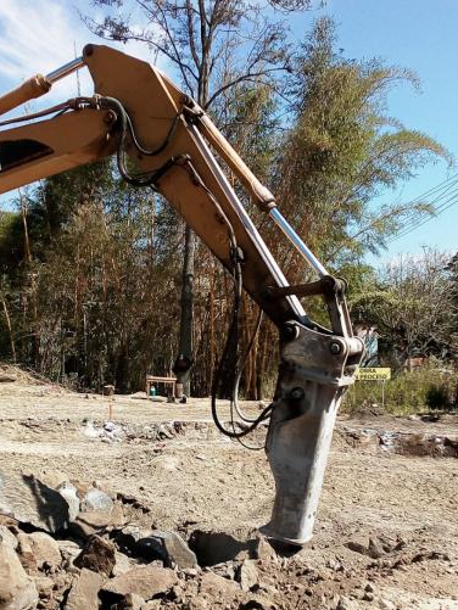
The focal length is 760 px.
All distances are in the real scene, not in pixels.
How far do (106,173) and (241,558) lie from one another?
1385 centimetres

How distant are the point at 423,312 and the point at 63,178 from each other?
506 inches

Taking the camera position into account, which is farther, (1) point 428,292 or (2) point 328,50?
(1) point 428,292

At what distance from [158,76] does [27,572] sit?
292cm

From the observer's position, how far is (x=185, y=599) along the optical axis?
3.68 m

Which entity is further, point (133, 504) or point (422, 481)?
point (422, 481)

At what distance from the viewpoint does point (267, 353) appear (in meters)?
15.5

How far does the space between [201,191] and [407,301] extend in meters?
20.7

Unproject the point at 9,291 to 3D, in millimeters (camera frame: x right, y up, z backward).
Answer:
(-4968, 290, -17543)

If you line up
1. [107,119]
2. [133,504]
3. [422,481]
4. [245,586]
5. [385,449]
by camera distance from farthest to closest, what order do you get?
[385,449]
[422,481]
[133,504]
[107,119]
[245,586]

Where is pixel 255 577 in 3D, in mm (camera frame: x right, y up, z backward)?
(140, -1470, -4034)

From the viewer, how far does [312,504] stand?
364cm

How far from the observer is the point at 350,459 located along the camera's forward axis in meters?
8.99

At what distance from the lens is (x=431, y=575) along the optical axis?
4.69 m

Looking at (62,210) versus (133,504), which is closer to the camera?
(133,504)

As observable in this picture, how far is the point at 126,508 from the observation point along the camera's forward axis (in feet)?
19.8

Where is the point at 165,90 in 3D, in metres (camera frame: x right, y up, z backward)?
(-0.37, 1.26, -4.61)

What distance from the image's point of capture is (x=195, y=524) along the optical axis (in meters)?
5.71

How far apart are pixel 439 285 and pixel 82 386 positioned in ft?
46.4

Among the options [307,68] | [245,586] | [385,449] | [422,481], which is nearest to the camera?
[245,586]

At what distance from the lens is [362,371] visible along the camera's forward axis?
40.3ft

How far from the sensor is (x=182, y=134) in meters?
4.54

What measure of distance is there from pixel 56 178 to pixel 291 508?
14698 mm
